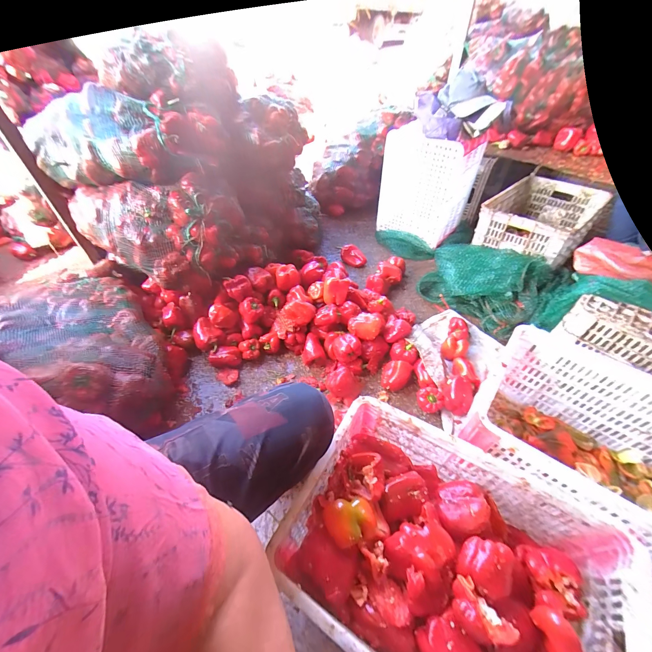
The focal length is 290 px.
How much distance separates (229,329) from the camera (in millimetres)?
1044

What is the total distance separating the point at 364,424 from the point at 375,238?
1166 millimetres

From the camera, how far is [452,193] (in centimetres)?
138.3

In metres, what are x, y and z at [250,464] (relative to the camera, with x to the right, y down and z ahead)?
(-0.100, 0.184, 0.390)

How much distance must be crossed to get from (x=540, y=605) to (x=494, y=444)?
0.817ft

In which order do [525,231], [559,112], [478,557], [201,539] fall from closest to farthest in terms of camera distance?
[201,539]
[478,557]
[525,231]
[559,112]

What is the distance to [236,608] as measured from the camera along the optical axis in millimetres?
195

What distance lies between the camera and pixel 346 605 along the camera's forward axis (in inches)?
19.00

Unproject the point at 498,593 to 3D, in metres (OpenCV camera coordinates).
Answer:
(0.276, 0.428, 0.470)

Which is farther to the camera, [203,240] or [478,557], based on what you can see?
[203,240]

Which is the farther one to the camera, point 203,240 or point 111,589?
point 203,240

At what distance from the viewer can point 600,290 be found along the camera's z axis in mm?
856

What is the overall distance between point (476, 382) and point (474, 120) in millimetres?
1060

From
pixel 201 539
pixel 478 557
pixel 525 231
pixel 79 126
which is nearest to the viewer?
pixel 201 539

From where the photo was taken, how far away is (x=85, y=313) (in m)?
0.906

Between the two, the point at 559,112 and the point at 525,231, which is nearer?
the point at 525,231

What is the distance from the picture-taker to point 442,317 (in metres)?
1.168

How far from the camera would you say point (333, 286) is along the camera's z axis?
1.055 m

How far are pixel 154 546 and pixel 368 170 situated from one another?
1984 millimetres

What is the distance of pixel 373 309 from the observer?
109.5 centimetres

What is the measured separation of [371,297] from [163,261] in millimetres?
723

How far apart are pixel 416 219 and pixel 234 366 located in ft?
3.656

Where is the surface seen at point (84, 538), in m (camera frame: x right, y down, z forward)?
(-0.102, 0.090, 0.125)
